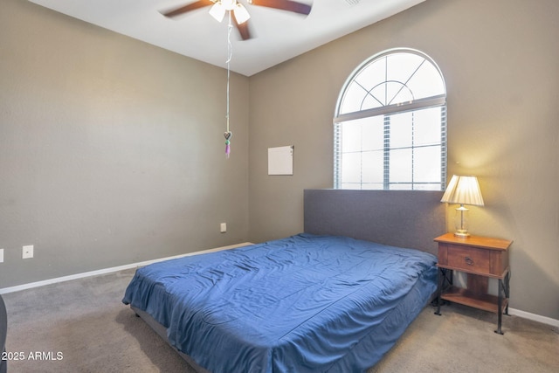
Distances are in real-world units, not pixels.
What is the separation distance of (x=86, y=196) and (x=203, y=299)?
7.65 ft

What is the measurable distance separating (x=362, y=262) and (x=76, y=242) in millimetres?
2943

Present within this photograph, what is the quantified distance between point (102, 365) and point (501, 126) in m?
3.29

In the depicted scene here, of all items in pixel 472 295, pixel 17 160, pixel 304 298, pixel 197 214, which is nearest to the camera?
pixel 304 298

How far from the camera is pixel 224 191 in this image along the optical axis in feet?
14.0

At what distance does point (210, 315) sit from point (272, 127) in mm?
3145

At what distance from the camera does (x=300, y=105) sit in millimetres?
3789

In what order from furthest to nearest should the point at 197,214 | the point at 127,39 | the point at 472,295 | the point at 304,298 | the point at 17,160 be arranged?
1. the point at 197,214
2. the point at 127,39
3. the point at 17,160
4. the point at 472,295
5. the point at 304,298

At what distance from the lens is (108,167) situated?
323 centimetres

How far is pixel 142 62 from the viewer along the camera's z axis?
344 cm

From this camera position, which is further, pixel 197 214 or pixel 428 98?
pixel 197 214

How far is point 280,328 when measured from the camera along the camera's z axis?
1.25 m

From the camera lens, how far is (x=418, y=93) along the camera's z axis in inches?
111

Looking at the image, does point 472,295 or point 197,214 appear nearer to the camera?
point 472,295

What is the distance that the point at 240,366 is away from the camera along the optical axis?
1.17 meters

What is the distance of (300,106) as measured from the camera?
379 cm

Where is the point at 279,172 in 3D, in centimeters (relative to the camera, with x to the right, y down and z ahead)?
(-1, -20, 406)

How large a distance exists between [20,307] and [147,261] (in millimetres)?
1273

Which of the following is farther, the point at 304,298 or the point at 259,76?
the point at 259,76

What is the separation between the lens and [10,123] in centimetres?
267

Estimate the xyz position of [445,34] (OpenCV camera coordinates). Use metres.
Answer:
(1.51, -1.38, 2.57)

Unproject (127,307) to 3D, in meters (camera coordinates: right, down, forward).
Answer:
(-1.28, 1.01, 2.38)

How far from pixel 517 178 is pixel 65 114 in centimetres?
423
